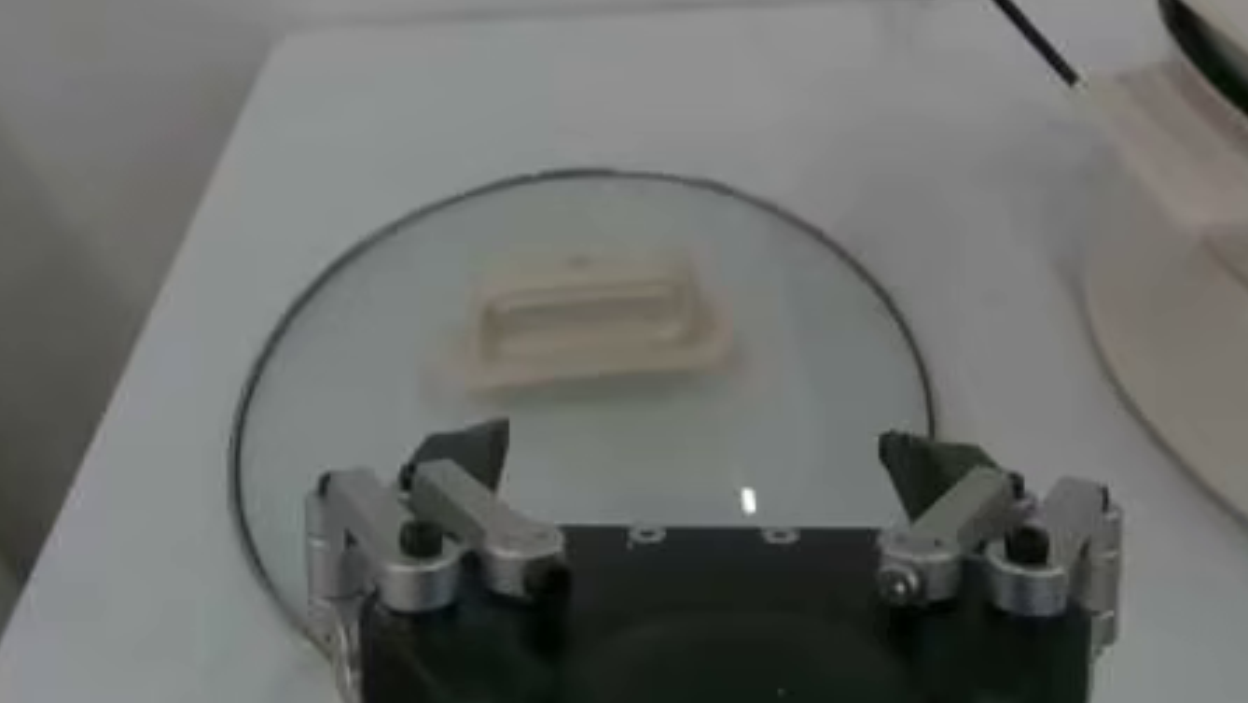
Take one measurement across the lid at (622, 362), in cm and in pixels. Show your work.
True size ≈ 27.2 cm
Opposite edges: (238, 420), (902, 320)
Size in pixels = √((902 − 238)² + (420 − 320)²) = 671 px
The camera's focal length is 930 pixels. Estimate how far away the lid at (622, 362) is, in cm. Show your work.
Distance from the camera = focal length × true size / size in pixels = 930 × 27.2 / 671 = 37.7 cm
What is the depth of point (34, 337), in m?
0.712
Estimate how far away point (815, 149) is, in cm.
50.0
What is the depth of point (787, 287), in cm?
41.2
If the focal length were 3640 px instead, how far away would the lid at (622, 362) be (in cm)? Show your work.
Distance from the camera = focal length × true size / size in pixels = 3640 × 27.2 / 671 = 147.6 cm
